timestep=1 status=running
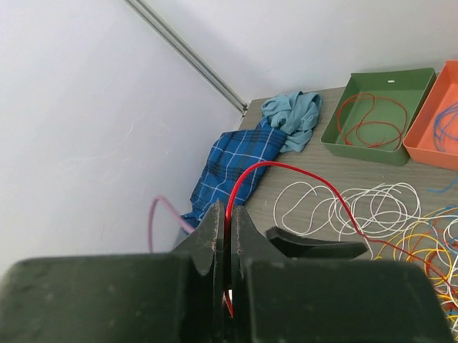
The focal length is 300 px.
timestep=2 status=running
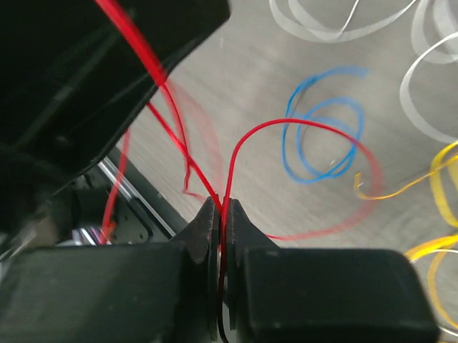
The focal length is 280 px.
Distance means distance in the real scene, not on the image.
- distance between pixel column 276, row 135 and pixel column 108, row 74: 0.256m
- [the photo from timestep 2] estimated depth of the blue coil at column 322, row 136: 0.294m
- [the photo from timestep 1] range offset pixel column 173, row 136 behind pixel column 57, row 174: 0.202m
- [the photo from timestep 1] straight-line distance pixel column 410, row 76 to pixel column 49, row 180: 0.865m
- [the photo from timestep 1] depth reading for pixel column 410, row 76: 0.634m
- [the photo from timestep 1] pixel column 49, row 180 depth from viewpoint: 0.740m
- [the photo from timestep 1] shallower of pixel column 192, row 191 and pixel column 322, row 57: pixel column 322, row 57
